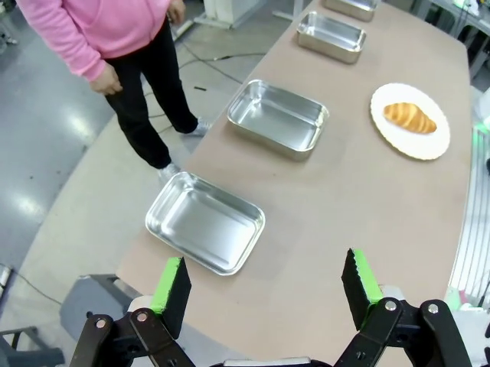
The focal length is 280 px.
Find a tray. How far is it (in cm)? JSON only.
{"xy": [210, 225], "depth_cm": 49.8}
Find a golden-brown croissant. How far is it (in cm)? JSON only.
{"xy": [406, 115], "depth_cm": 54.0}
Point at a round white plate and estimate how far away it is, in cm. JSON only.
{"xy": [426, 147], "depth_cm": 53.8}
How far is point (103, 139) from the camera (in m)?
1.707
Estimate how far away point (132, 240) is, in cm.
144.3
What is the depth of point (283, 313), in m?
0.437
